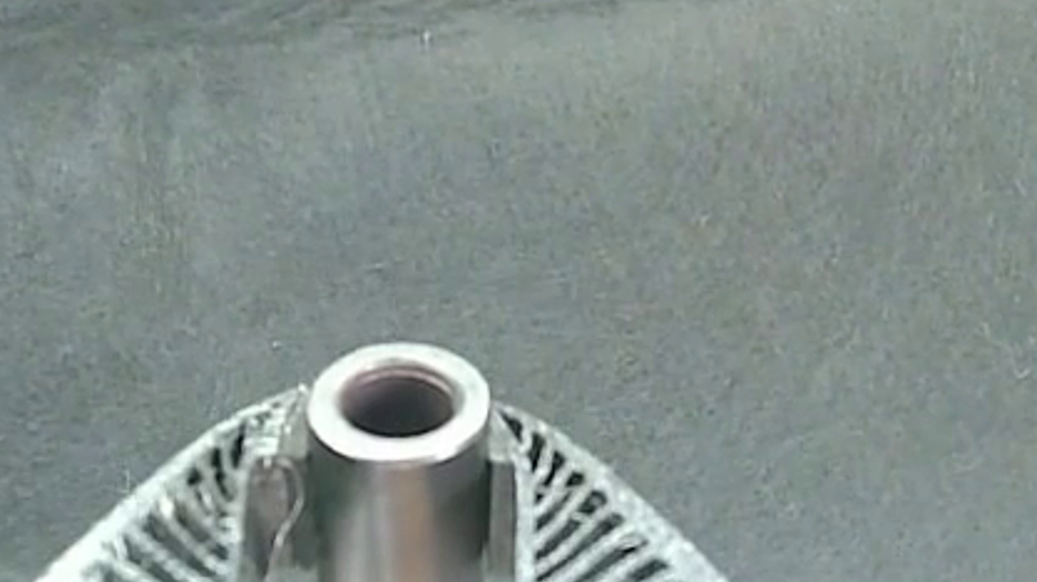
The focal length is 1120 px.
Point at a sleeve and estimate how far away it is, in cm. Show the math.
Location: (399, 545)
Opposite edges: (304, 519), (488, 523)
Size in the image = sqrt((488 - 304)^2 + (523 - 519)^2) = 184 px
Physical size: about 2.1 cm
Depth = focal length * physical size / size in the image = 1120 * 2.1 / 184 = 12.8 cm
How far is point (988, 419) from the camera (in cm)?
33.7
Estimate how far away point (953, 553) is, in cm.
31.5
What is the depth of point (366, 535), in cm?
12.3
